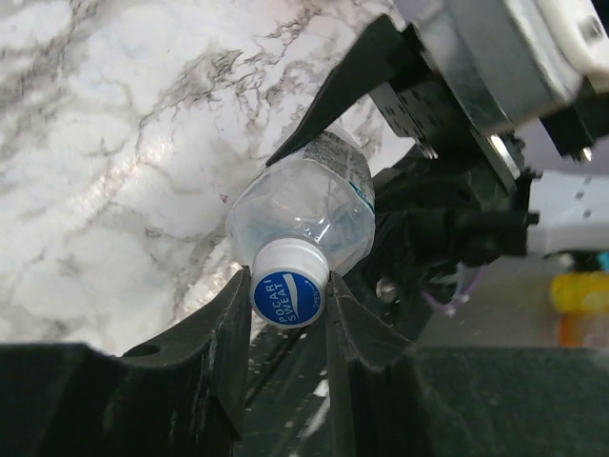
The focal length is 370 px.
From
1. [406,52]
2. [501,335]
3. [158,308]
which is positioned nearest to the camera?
[406,52]

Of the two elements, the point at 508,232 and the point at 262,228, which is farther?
the point at 508,232

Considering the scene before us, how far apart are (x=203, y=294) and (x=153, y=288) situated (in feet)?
0.130

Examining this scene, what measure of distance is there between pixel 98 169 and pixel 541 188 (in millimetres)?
374

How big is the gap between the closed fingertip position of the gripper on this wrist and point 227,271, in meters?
0.185

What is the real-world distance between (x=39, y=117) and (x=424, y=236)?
372mm

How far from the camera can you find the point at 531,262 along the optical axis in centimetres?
63.7

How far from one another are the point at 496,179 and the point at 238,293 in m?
0.119

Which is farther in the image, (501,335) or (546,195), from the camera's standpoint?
(501,335)

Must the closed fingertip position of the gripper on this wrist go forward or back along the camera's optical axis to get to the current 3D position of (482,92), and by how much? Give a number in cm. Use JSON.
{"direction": "back", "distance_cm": 4.9}

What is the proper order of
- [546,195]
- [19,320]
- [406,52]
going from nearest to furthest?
[406,52], [19,320], [546,195]

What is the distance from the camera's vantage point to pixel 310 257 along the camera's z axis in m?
0.138

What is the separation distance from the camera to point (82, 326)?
0.255 meters

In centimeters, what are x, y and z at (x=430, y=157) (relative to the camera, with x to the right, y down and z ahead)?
(6.6, -4.0, 19.8)

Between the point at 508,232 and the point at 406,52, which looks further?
the point at 508,232

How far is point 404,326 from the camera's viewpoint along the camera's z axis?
433 mm

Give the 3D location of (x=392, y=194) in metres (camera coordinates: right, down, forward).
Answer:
(0.045, -0.020, 0.198)

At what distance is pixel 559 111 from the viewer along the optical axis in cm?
9.7

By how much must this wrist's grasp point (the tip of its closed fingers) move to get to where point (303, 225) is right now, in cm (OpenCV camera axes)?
(0.5, -2.2, 1.3)

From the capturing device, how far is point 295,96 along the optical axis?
0.400 metres

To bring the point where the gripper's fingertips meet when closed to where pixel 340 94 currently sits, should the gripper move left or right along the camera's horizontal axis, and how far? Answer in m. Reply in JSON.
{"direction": "right", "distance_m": 0.022}

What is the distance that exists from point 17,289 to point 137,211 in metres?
0.092

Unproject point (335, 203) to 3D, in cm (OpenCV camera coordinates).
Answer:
(1.3, -1.4, 17.3)

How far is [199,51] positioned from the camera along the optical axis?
13.48 inches

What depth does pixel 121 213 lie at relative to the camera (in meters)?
0.281

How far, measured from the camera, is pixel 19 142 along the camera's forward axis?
9.90 inches

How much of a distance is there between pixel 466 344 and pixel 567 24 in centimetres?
48.2
